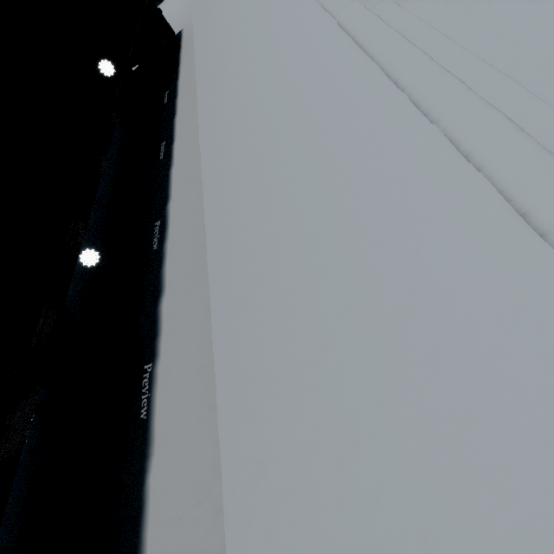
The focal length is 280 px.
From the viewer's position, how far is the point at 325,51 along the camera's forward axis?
3.67 metres

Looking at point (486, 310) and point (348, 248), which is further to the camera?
point (348, 248)

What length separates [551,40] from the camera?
8.08ft

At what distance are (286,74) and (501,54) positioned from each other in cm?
251

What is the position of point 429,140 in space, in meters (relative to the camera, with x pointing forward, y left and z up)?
(2.33, -1.29, 1.15)

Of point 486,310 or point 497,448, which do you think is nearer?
point 497,448

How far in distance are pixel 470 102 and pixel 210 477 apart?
3894mm

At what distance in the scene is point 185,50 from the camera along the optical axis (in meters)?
8.50

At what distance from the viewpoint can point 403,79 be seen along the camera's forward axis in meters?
2.71

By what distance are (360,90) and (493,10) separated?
1.59 m

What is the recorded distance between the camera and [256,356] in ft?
7.45

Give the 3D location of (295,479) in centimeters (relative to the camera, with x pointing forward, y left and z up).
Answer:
(176, -12, -129)

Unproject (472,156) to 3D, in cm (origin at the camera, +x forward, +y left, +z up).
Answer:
(206, -145, 90)

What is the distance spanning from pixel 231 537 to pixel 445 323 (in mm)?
1941

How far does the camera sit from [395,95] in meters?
2.74

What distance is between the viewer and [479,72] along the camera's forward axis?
2.59m

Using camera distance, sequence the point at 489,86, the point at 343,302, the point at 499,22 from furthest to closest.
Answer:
the point at 499,22 > the point at 489,86 > the point at 343,302

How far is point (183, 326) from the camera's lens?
3496 mm

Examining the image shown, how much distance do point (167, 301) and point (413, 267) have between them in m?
3.16

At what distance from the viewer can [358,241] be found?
2.25 m

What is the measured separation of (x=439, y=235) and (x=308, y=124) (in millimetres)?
2093

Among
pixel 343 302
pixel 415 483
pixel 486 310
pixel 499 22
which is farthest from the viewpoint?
pixel 499 22
